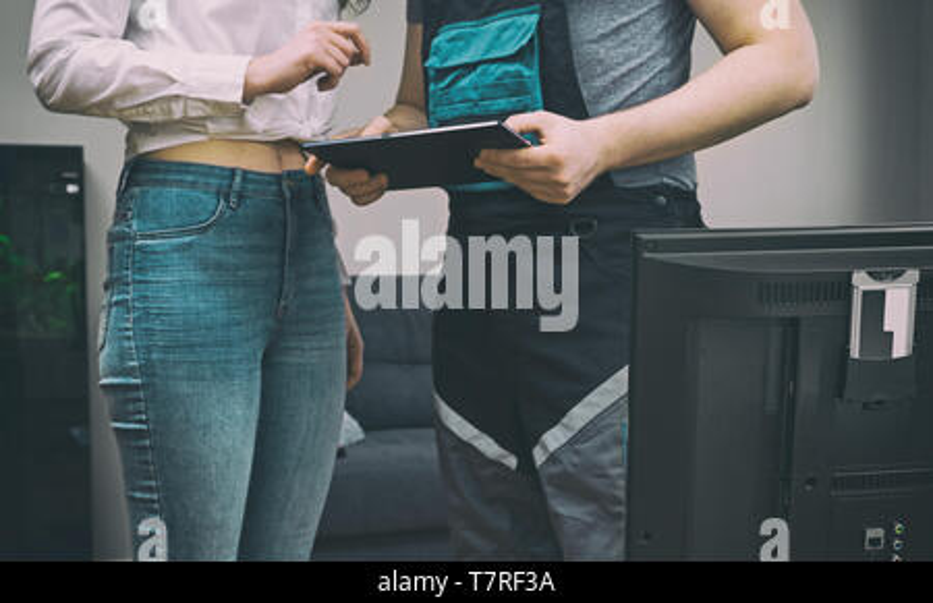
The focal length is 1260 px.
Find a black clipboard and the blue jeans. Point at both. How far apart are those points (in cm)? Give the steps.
Black clipboard: pixel (421, 154), depth ≈ 168.1 cm
Blue jeans: pixel (224, 357), depth ≈ 169.7 cm
Difference across the image ≈ 38.0 cm
Depth difference = 169.7 - 168.1 = 1.6 cm
Distance = √(difference across the image² + depth difference²) = √(38.0² + 1.6²) = 38.0 cm
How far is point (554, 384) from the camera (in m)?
1.735
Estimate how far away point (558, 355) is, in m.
1.734
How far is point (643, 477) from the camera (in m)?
1.450
